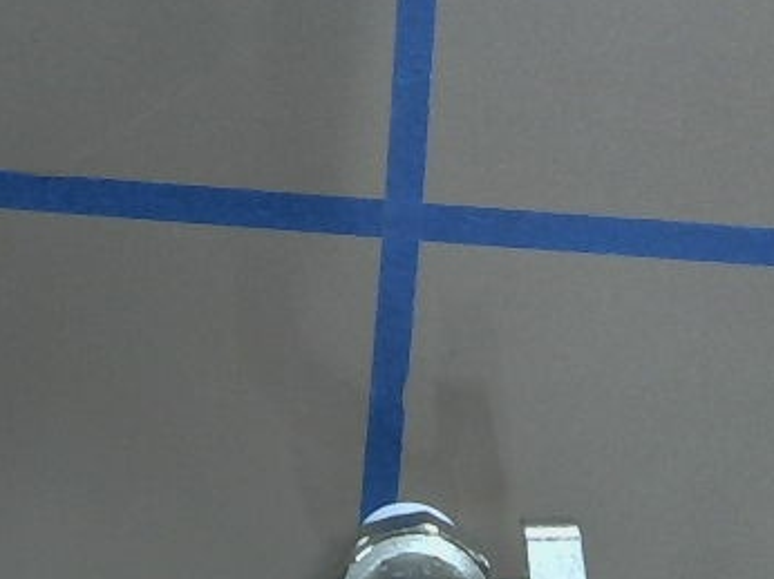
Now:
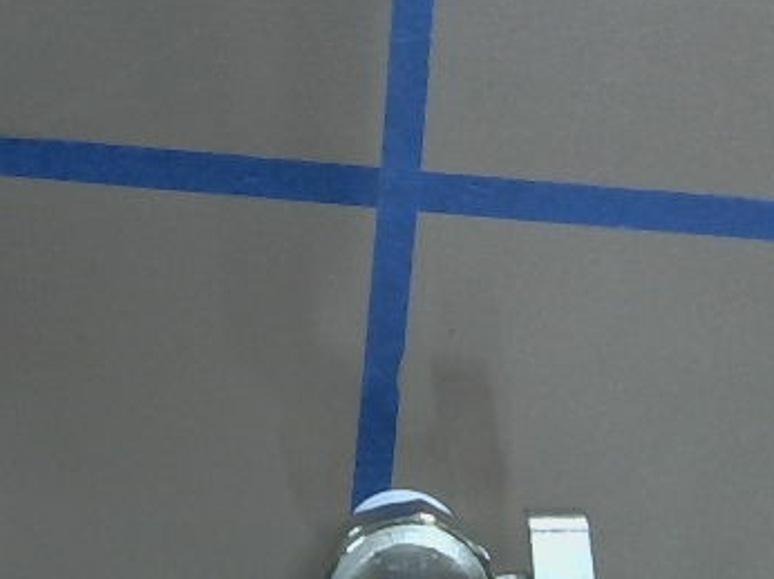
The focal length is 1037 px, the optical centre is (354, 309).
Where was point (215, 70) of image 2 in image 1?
[229, 110]
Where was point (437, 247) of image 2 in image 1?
[438, 273]
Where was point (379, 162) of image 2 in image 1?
[383, 195]
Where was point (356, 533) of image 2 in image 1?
[365, 542]
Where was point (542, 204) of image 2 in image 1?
[537, 233]
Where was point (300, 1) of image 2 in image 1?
[308, 45]
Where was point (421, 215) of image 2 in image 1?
[423, 244]
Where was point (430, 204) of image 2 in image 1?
[432, 234]
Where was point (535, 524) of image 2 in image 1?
[530, 533]
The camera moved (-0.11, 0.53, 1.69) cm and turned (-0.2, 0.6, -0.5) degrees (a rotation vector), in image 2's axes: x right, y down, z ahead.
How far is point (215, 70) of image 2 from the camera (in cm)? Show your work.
In image 1: (229, 110)
Lens distortion: small
Corrected for the turn = (229, 110) rotated by (0.2, -0.6, 0.5) degrees = (220, 105)
Parallax in y = 105 - 70 = 35 px
Pixels from centre = 105 - 309 = -204 px
Depth = (focal length * move down - pixels from centre * move ahead) / parallax = (1037 * 0.53 - (-204) * 1.69) / 35 = (549.61 - (-344.76)) / 35 = 894.37 / 35 = 25.6 cm
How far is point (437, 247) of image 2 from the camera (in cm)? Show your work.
In image 1: (438, 273)
Lens distortion: small
Corrected for the turn = (438, 273) rotated by (0.2, -0.6, 0.5) degrees = (427, 270)
Parallax in y = 270 - 247 = 23 px
Pixels from centre = 270 - 309 = -39 px
Depth = (focal length * move down - pixels from centre * move ahead) / parallax = (1037 * 0.53 - (-39) * 1.69) / 23 = (549.61 - (-65.91)) / 23 = 615.52 / 23 = 26.8 cm
